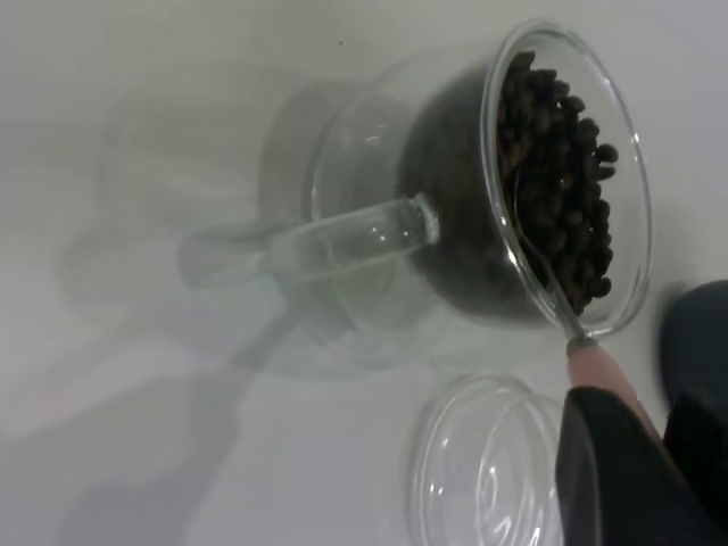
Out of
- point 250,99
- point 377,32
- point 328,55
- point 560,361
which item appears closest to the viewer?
point 250,99

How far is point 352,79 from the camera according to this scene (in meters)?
0.253

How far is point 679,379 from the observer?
383 mm

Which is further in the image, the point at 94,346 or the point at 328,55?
the point at 328,55

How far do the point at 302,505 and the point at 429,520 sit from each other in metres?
0.058

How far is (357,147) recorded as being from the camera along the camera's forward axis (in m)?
0.247

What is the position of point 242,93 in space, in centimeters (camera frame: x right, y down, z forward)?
(-4.0, -5.9, 21.8)

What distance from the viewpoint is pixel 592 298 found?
206 mm

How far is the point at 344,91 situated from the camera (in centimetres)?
24.9

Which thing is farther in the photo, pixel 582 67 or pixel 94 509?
pixel 582 67

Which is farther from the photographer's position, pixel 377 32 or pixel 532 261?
pixel 377 32

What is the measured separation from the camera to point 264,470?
205 millimetres

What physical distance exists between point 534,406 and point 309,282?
0.430 feet

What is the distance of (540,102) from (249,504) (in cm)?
14.5

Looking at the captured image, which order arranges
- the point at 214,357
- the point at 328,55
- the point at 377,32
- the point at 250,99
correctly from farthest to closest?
the point at 377,32, the point at 328,55, the point at 250,99, the point at 214,357

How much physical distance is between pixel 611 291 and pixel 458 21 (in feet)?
0.498

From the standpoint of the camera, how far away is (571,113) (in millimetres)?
216

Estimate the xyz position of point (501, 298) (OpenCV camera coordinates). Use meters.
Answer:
(0.035, 0.005, 0.186)

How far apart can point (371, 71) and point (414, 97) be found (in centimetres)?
2.2

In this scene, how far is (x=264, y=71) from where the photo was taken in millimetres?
225

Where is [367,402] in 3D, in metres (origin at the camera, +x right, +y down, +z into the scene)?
(-0.001, 0.041, 0.237)

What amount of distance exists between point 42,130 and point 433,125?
0.100 m

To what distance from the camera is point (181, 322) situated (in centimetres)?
19.3
